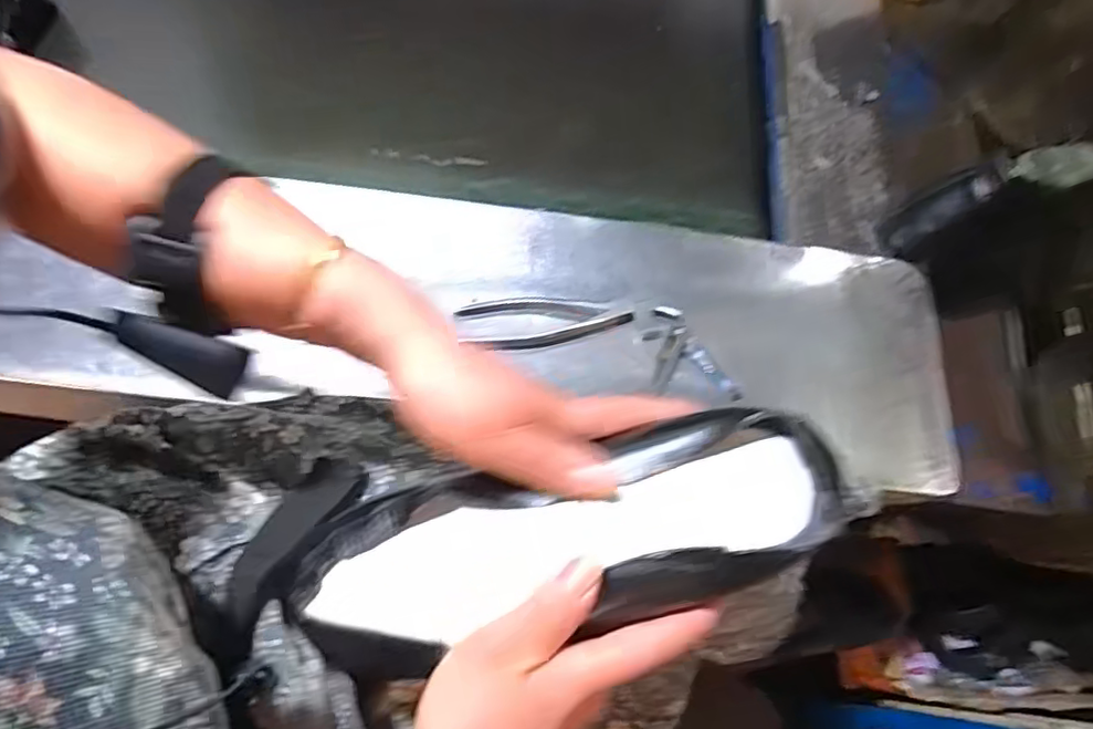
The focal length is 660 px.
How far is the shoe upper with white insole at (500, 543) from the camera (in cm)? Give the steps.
Edge pixels: (228, 601), (847, 492)
Actual size ≈ 31.5 cm
Apparent size = √((847 − 228)² + (601 − 492)²) = 629 px
Depth = focal length × actual size ÷ apparent size = 660 × 31.5 ÷ 629 = 33.1 cm
